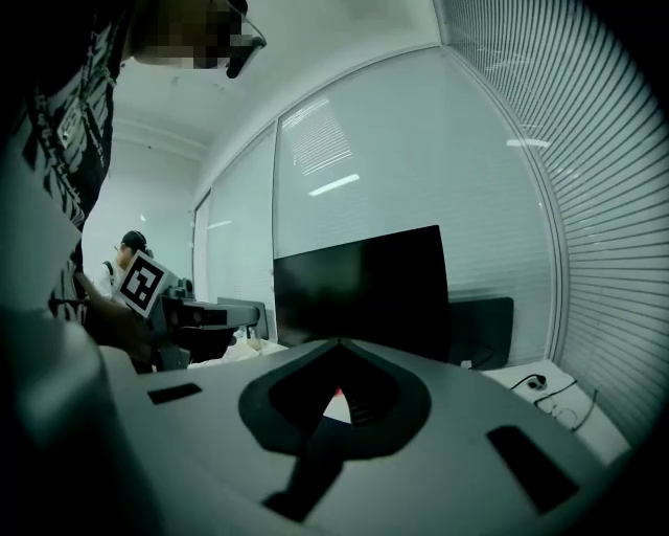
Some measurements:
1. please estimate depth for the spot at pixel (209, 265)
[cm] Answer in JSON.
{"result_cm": 147}
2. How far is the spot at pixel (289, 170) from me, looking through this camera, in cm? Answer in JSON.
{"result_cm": 86}
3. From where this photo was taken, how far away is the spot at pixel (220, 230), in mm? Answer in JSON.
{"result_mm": 1343}
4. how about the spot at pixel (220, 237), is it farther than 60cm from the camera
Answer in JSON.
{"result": true}
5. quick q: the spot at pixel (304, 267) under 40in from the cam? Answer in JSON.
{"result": true}
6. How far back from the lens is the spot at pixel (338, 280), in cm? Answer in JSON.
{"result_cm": 47}
